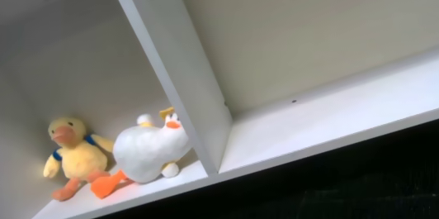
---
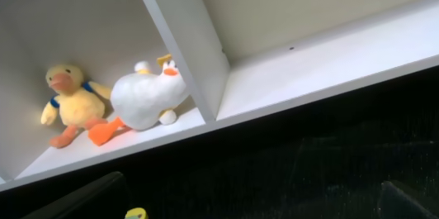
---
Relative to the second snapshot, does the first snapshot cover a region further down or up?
up
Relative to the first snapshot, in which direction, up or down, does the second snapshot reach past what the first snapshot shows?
down
